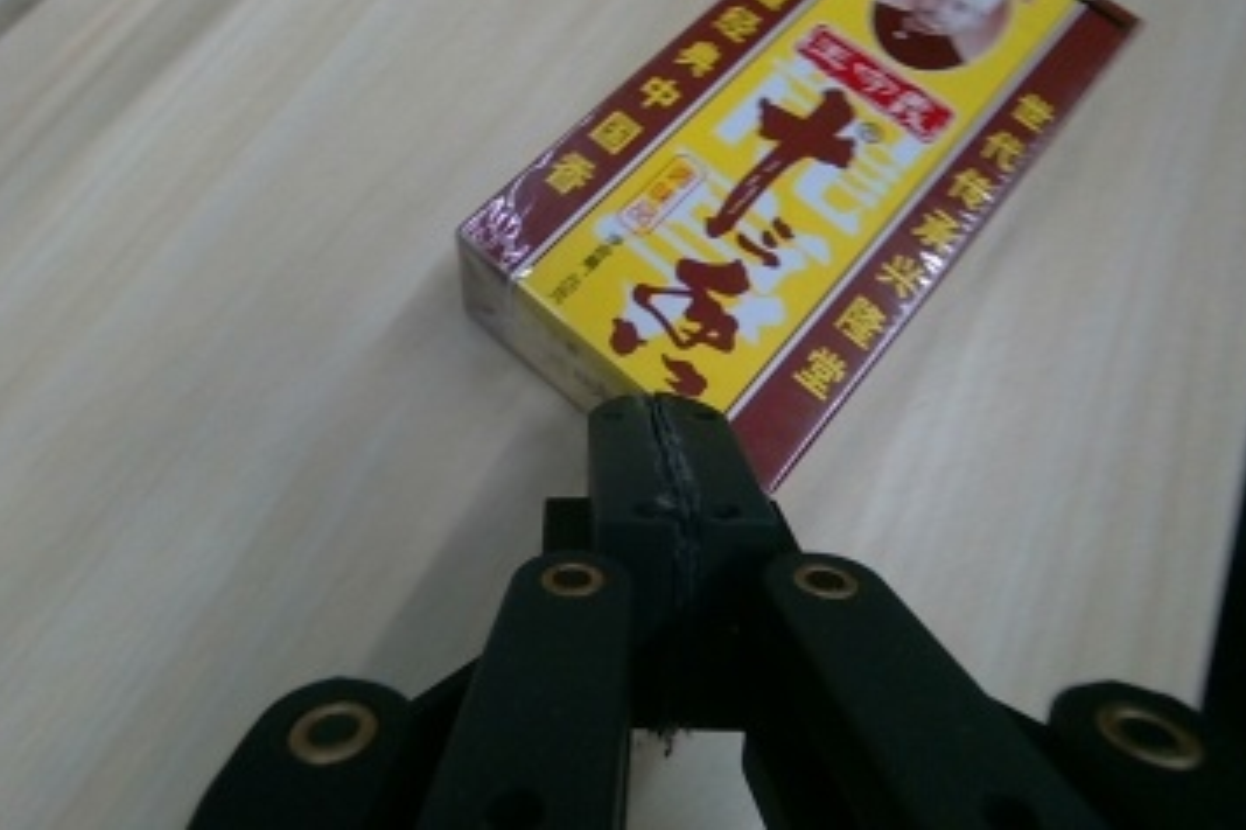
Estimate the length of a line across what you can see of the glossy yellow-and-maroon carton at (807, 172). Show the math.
Physical size ≈ 5.7 cm
Opposite edges: (659, 55), (940, 276)
Size in pixels = √((940 − 659)² + (276 − 55)²) = 357 px
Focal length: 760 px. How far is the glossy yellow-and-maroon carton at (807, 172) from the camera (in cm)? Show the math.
Distance from the camera = focal length × physical size ÷ size in pixels = 760 × 5.7 ÷ 357 = 12.1 cm
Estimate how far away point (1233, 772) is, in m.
0.052
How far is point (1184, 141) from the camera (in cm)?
16.6
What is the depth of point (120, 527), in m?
0.115
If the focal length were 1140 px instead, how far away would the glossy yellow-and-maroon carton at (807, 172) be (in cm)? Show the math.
Distance from the camera = focal length × physical size ÷ size in pixels = 1140 × 5.7 ÷ 357 = 18.2 cm
